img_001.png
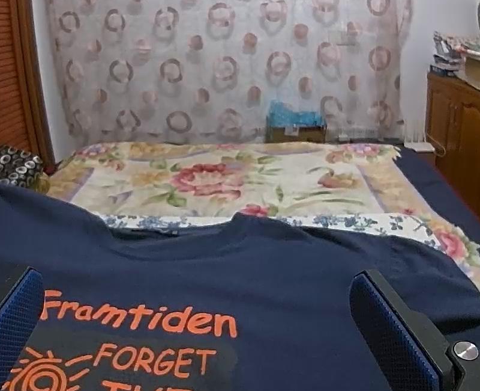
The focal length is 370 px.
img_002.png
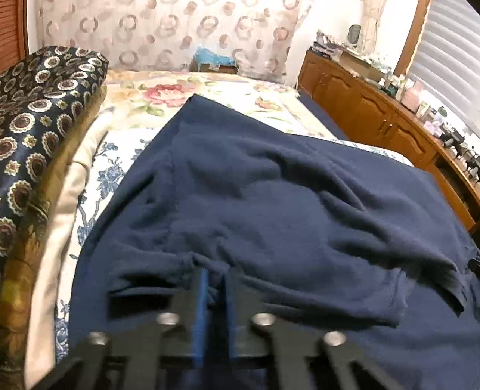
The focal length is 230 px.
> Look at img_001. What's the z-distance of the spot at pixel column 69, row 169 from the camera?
4.3 ft
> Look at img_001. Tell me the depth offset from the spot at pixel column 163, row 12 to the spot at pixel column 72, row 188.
-2.4 ft
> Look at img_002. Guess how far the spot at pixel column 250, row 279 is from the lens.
0.4 ft
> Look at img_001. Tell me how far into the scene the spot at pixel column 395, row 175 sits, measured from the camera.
4.1 ft
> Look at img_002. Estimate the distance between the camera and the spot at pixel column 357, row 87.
4.5 ft
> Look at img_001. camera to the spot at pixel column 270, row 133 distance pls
6.7 ft
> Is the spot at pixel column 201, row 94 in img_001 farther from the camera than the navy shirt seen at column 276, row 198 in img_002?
Yes
